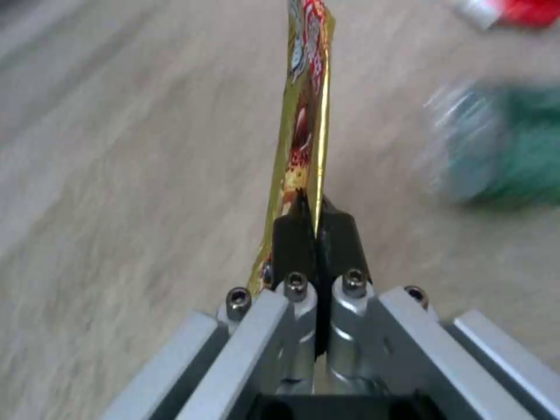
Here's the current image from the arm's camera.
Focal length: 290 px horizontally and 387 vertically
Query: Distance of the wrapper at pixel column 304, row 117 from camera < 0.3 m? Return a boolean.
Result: True
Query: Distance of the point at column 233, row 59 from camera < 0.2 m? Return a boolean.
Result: False
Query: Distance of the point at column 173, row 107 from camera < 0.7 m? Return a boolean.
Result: True
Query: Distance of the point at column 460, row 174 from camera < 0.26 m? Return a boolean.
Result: True
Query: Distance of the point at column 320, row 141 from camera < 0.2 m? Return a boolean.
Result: True
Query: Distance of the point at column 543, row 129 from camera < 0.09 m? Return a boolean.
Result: False
